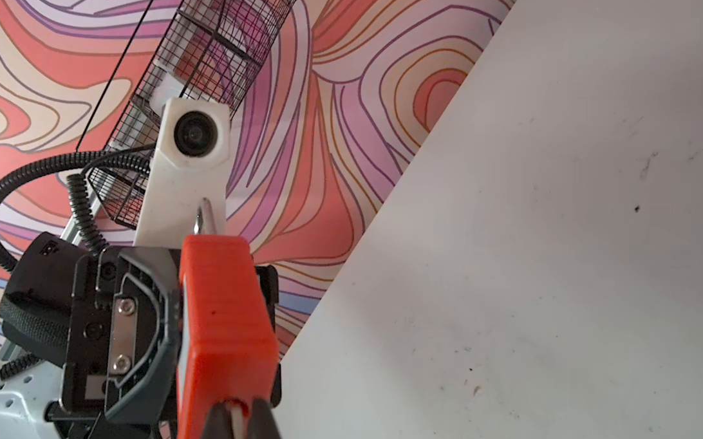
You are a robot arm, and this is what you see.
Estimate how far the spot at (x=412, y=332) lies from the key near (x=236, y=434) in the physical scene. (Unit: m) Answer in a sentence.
distance from the key near (x=236, y=434) to the spot at (x=412, y=332) is roughly 0.416 m

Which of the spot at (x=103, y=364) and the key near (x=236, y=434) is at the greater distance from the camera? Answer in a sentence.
In terms of distance to the camera, between the spot at (x=103, y=364) and the key near (x=236, y=434) the larger belongs to the spot at (x=103, y=364).

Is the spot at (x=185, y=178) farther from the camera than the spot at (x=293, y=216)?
no

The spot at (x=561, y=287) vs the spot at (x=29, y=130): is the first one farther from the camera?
no

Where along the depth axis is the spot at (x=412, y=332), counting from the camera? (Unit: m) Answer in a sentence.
Looking through the camera, the spot at (x=412, y=332) is about 0.488 m away.

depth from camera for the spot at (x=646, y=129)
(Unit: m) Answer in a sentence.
The camera is separated from the spot at (x=646, y=129) by 0.398 m.

